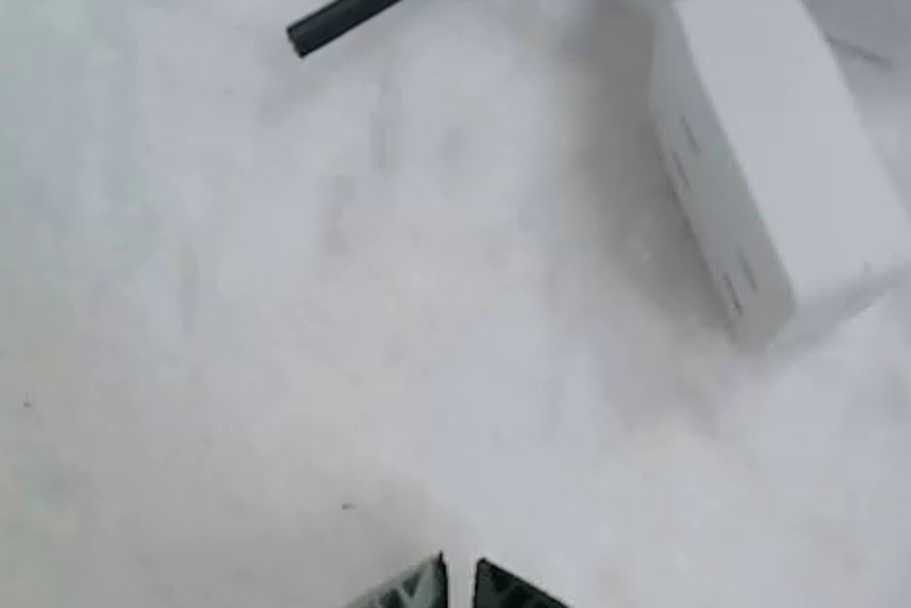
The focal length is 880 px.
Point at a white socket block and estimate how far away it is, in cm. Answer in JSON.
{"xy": [783, 154], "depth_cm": 13.7}
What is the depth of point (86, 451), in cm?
16.0
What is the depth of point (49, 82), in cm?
16.5
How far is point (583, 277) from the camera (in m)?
0.161
